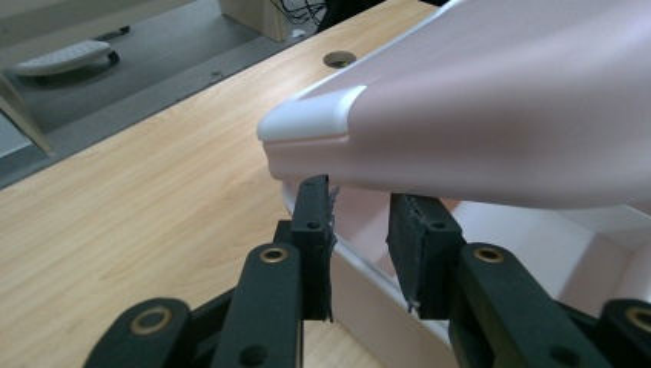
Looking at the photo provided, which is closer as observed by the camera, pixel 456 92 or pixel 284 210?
pixel 456 92

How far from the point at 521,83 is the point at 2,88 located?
1.699 meters

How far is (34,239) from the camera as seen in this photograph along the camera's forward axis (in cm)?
30.9

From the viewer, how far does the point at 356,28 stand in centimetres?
55.5

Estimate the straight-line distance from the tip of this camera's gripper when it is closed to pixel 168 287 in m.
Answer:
0.228

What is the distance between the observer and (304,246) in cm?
7.6

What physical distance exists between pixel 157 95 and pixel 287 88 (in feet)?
4.085

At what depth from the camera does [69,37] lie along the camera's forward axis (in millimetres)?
1126

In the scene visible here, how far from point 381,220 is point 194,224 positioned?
0.175m

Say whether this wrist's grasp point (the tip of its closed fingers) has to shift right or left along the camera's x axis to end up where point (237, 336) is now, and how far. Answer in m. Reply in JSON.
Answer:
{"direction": "left", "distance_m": 0.023}

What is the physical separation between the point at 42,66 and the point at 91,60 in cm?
18.8

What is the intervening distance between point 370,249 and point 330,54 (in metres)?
0.339

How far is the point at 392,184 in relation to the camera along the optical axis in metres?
0.096

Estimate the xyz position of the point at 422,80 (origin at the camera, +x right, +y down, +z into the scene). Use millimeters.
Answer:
(23, -24, 78)

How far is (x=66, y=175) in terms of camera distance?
36.2 cm

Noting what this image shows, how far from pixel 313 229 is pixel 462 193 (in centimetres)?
3.6

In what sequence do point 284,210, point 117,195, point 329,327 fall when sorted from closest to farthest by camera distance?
point 329,327 → point 284,210 → point 117,195

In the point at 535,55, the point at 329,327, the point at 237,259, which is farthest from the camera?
the point at 237,259

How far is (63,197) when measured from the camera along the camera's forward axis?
34.3 centimetres

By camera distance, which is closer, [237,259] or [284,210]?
[237,259]

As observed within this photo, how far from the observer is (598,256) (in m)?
0.274

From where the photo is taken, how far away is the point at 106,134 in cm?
130.8

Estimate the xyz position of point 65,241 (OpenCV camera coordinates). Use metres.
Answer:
(-0.242, 0.053, 0.307)

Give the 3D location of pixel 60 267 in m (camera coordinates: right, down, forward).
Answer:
(-0.233, 0.073, 0.290)

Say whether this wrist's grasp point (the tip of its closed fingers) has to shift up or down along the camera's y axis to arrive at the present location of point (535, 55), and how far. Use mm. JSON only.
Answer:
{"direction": "up", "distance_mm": 31}

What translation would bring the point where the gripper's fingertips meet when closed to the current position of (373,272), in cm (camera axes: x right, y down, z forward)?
(1.0, 2.8, 2.1)

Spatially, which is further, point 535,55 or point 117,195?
point 117,195
